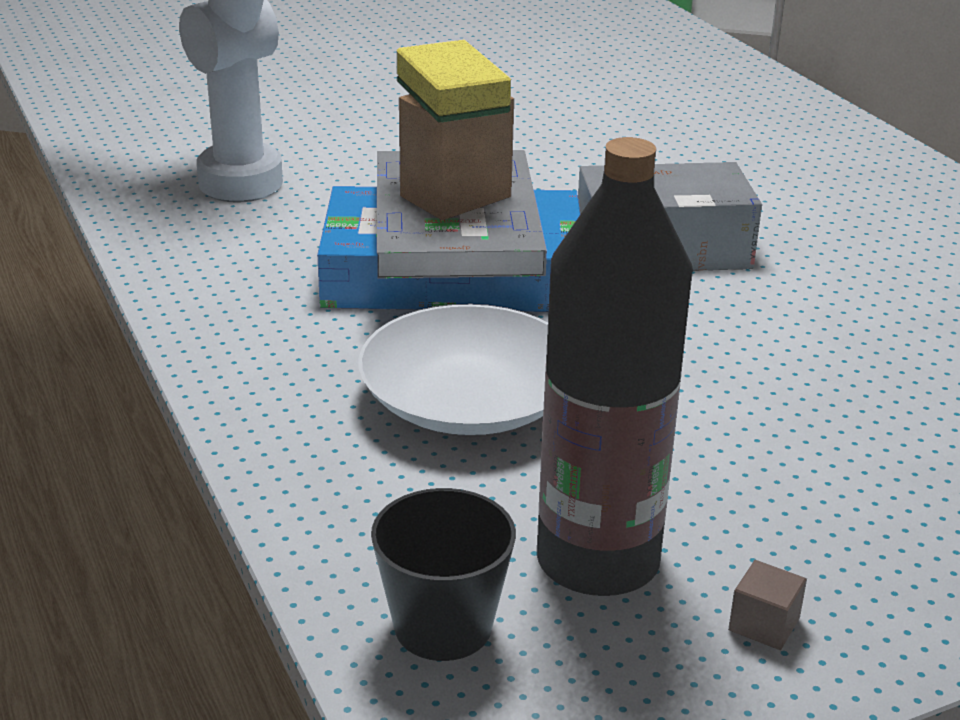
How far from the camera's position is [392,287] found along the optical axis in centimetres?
127.5

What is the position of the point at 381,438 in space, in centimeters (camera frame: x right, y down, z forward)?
(-7.8, 6.2, 111.5)

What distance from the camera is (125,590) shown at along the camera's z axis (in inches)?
92.90

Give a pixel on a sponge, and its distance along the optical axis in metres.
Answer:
[453, 80], 1.198 metres

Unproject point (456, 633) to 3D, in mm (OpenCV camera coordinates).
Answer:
(-15, 172, 890)

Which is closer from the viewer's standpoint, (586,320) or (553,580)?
(586,320)

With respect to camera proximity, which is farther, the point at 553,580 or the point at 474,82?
the point at 474,82

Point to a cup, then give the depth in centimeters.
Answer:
(443, 549), 94.5 centimeters

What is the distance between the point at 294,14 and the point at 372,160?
51.2cm

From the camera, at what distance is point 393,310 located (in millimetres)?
1286

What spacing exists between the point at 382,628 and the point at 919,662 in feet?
1.147

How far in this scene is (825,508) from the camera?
1.049 meters

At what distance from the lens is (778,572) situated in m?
0.931

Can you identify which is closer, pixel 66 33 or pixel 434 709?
pixel 434 709

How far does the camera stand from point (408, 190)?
1.288 m

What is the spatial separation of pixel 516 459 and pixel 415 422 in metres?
0.083

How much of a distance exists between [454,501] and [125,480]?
1807mm

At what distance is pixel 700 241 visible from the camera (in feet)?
4.406

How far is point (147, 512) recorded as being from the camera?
8.323ft
